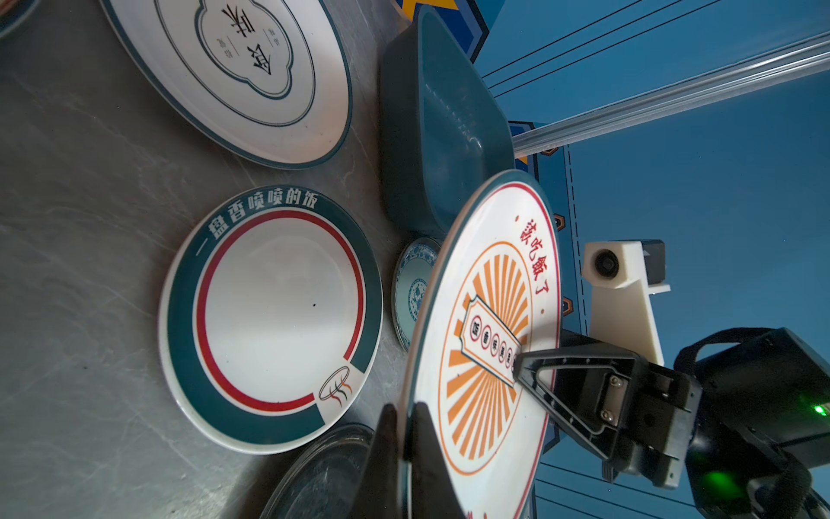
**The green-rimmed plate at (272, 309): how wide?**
178 mm

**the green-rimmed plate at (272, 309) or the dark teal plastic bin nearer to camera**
the green-rimmed plate

